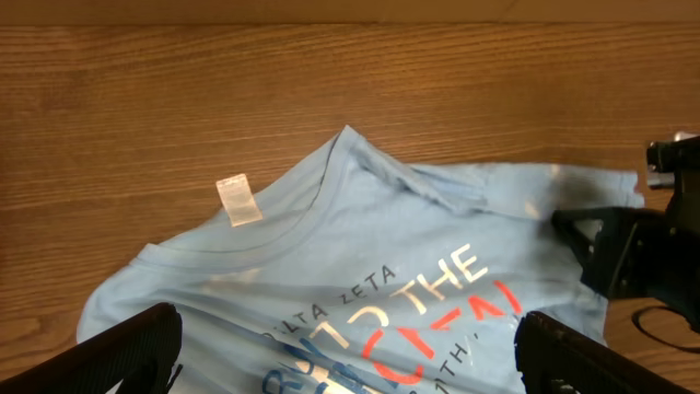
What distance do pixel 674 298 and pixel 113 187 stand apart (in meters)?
0.444

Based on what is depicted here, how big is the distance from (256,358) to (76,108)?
10.60 inches

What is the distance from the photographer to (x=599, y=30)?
43.5 centimetres

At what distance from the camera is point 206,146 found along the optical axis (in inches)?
12.76

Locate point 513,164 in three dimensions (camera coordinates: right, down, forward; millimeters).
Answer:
(171, -35, 371)

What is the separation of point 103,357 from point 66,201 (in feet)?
0.979

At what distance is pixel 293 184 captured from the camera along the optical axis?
0.328 m

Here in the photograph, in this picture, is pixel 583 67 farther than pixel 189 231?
Yes

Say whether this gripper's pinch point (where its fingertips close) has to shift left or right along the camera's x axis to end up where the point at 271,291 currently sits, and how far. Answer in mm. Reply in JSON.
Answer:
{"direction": "left", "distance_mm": 67}

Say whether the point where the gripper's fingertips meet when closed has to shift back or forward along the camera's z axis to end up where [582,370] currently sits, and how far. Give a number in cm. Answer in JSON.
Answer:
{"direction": "back", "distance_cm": 2.5}

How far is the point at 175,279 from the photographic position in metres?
0.292

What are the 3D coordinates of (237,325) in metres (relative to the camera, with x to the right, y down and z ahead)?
(-0.094, 0.106, 0.296)

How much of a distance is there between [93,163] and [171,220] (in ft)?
0.273

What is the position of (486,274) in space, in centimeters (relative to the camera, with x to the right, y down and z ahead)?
(13.1, 7.4, 34.3)

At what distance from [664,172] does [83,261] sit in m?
0.460

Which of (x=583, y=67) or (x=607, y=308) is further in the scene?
(x=583, y=67)

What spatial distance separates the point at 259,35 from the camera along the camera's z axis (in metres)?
0.355

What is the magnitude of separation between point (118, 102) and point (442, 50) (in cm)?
32.7

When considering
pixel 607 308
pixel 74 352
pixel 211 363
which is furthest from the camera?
pixel 607 308

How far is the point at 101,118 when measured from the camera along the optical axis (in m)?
0.313

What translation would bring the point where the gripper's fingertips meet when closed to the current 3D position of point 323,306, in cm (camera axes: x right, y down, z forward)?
(-2.3, 6.1, 21.5)

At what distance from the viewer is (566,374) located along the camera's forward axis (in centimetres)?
7.5

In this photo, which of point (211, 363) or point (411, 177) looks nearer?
point (211, 363)

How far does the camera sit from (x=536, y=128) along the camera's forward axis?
0.390m

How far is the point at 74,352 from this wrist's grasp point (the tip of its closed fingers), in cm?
5.9

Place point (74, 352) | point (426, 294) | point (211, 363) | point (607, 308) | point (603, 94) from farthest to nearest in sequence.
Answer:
point (603, 94)
point (607, 308)
point (426, 294)
point (211, 363)
point (74, 352)

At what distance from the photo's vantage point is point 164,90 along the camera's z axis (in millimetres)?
328
